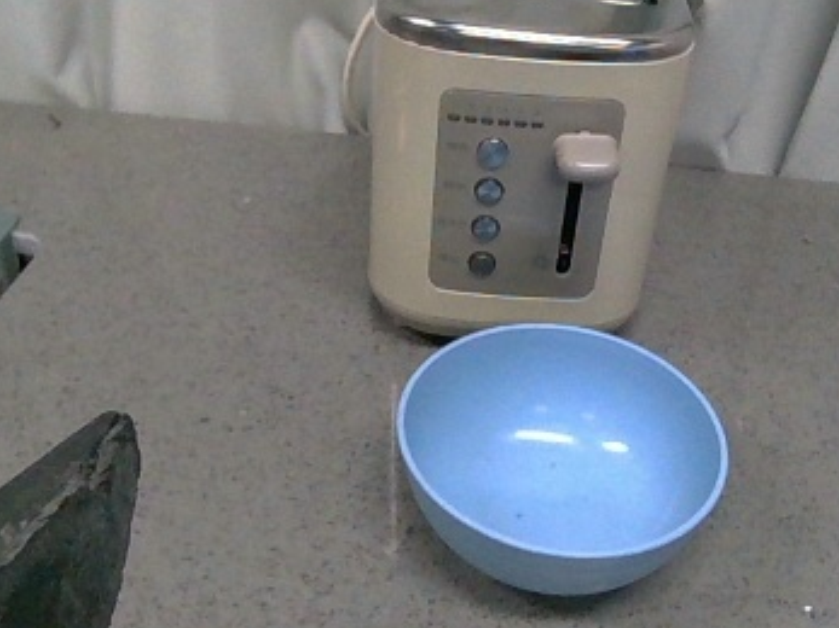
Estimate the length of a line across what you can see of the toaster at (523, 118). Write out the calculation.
Physical size ≈ 14.5 cm
Opposite edges: (370, 117), (677, 120)
Apparent size = √((677 − 370)² + (120 − 117)²) = 307 px
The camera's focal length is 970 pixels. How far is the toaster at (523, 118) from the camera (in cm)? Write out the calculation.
Distance = focal length × physical size / apparent size = 970 × 14.5 / 307 = 45.8 cm
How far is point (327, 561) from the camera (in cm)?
40.0
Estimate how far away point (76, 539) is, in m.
0.083
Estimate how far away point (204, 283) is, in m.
0.564
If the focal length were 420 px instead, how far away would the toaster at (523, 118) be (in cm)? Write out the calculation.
Distance = focal length × physical size / apparent size = 420 × 14.5 / 307 = 19.8 cm
